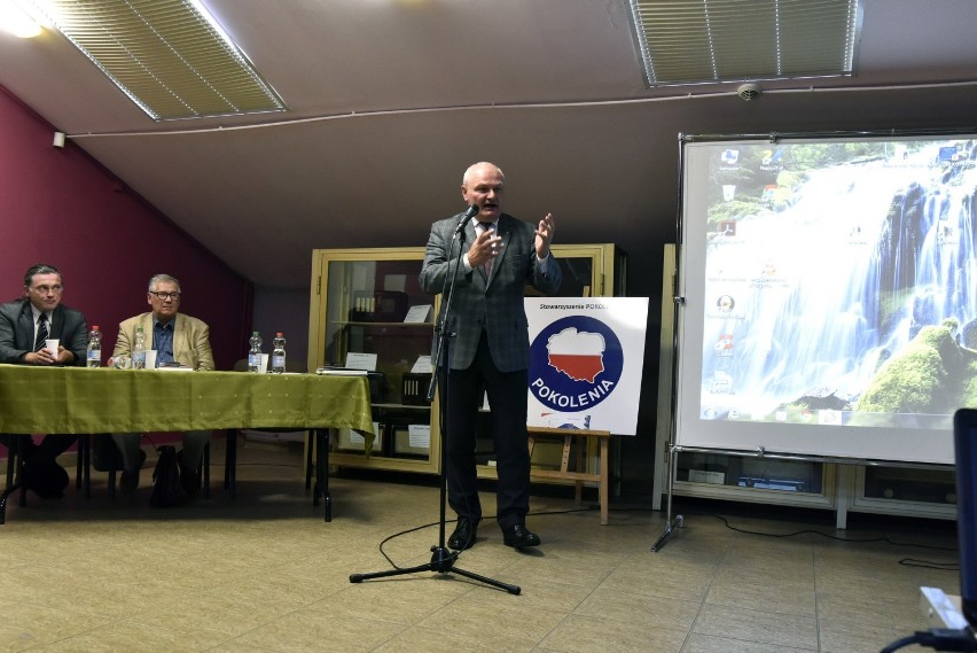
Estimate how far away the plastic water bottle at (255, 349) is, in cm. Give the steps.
Endpoints: (255, 331), (254, 372)
Physical size ≈ 19.1 cm
Apparent size = sqrt((255 - 254)^2 + (372 - 331)^2) = 41 px
Focal length ≈ 790 px
Distance = focal length * physical size / apparent size = 790 * 19.1 / 41 = 368.0 cm
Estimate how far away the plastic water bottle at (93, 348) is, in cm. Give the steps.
Endpoints: (94, 325), (93, 367)
Physical size ≈ 18.5 cm
Apparent size = sqrt((94 - 93)^2 + (367 - 325)^2) = 42 px
Distance = focal length * physical size / apparent size = 790 * 18.5 / 42 = 348.0 cm
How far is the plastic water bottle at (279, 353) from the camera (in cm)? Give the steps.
Endpoints: (278, 332), (278, 373)
Physical size ≈ 19.9 cm
Apparent size = 373 - 332 = 41 px
Distance = focal length * physical size / apparent size = 790 * 19.9 / 41 = 383.4 cm
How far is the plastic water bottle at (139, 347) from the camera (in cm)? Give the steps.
Endpoints: (138, 326), (138, 369)
Physical size ≈ 18.7 cm
Apparent size = 369 - 326 = 43 px
Distance = focal length * physical size / apparent size = 790 * 18.7 / 43 = 343.6 cm
